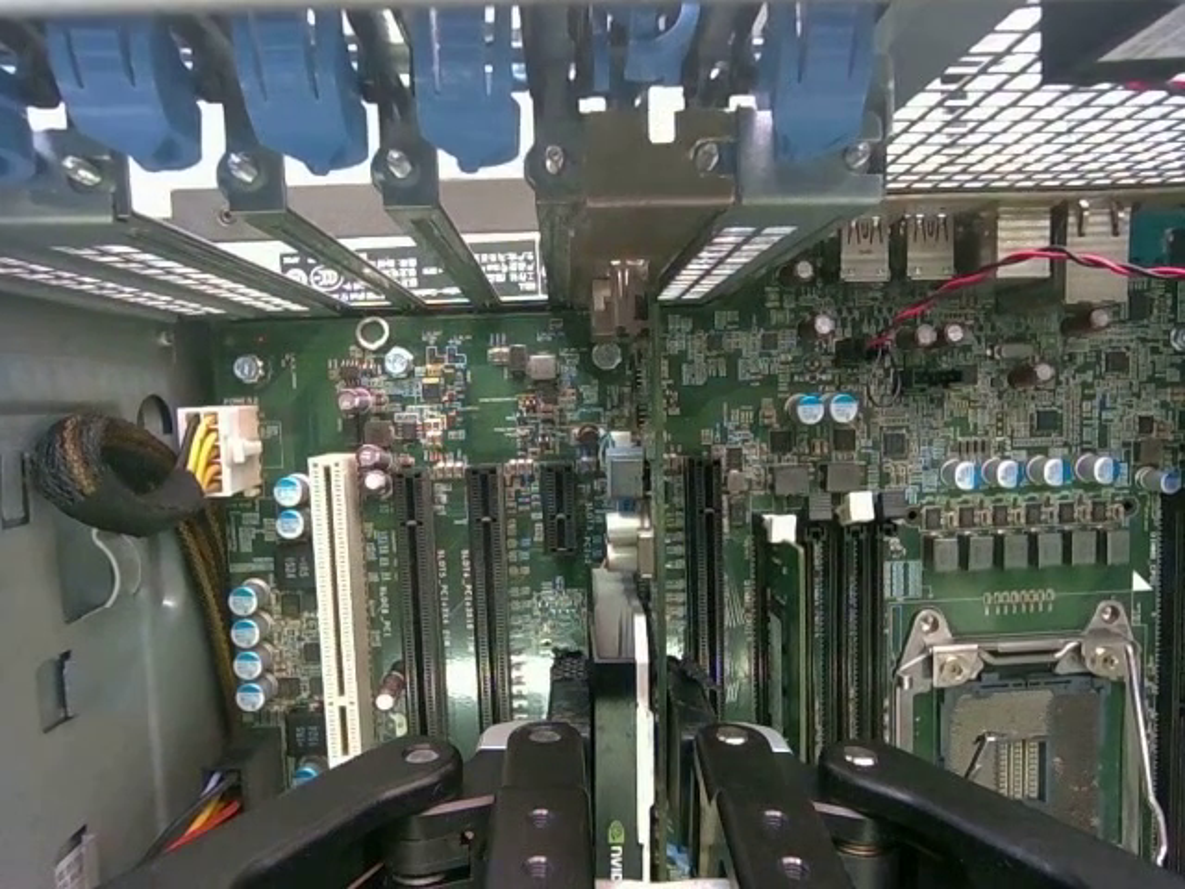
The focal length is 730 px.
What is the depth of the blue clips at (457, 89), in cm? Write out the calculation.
Actual size ≈ 1.1 cm
Edge pixels: (416, 94), (512, 84)
Size in pixels = √((512 - 416)² + (94 - 84)²) = 97 px
Distance = focal length × actual size / size in pixels = 730 × 1.1 / 97 = 8.3 cm
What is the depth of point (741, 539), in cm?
21.1
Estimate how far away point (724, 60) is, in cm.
9.2
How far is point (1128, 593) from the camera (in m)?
0.217
